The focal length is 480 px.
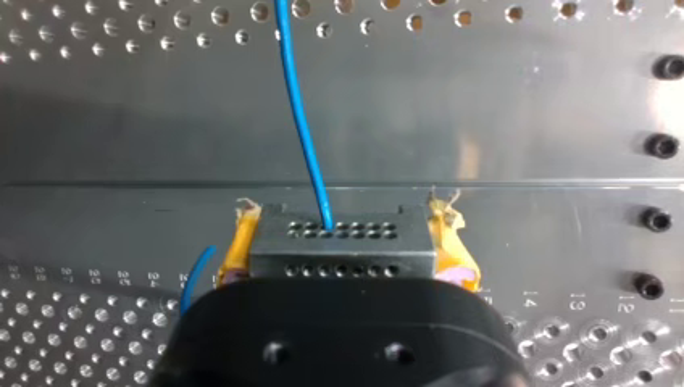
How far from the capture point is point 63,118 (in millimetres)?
288

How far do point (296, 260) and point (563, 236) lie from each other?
17.0 centimetres

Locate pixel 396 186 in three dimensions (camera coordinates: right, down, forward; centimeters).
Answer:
(2.7, -1.1, 24.8)

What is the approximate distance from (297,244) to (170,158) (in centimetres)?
19.3

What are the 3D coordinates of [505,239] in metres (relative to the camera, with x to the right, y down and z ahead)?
(0.080, 0.016, 0.240)

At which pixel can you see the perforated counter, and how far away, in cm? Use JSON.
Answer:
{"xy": [525, 97], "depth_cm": 22.3}

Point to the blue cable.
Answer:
[302,121]

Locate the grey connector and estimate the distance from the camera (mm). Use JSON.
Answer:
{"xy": [344, 249], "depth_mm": 108}

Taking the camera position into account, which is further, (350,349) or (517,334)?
(517,334)

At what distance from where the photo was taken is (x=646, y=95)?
21.0 cm

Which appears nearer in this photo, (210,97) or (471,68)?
(471,68)

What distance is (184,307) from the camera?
0.297m

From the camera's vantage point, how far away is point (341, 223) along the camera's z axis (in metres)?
0.117

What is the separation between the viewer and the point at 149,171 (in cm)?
28.2

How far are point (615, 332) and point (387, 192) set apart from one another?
0.130 metres

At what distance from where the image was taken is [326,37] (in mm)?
239

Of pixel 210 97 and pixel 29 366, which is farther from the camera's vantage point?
pixel 29 366

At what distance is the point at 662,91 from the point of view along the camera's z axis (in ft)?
0.684

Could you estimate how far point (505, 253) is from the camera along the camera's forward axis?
0.795 ft

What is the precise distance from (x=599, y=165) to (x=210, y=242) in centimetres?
20.8
